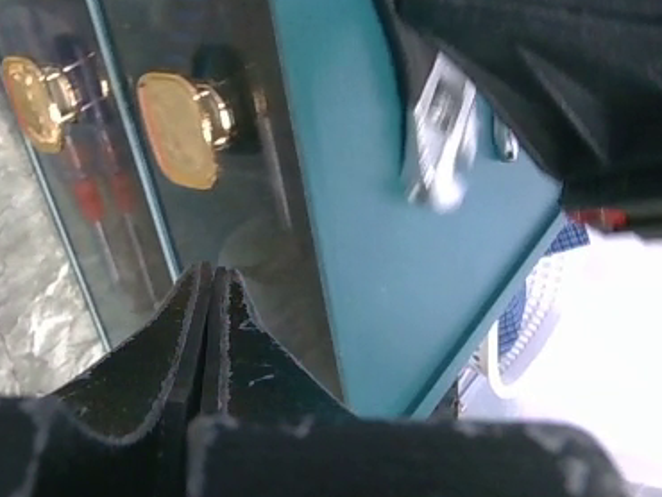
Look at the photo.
distance from camera to pixel column 267, row 190 (centimeters)?
=> 22.2 centimetres
Does pixel column 169, row 52 appear closer to the camera than pixel column 25, row 142 in this picture?
=> yes
If I'm looking through this camera, how far away is pixel column 305, row 6 (centimeters)?
=> 19.1 centimetres
How far is pixel column 405, row 235 from me, looking through this camera (centimeters)?
=> 27.3 centimetres
Pixel column 84, row 42 is how far from the camera (centimeters)?
=> 24.1 centimetres
I'm wondering how far pixel column 305, row 6 is from pixel column 25, row 142. Measure in centimeters.
=> 16.9 centimetres
How far is pixel column 353, row 83 from me, looking through this camera (centimeters)?
=> 22.1 centimetres
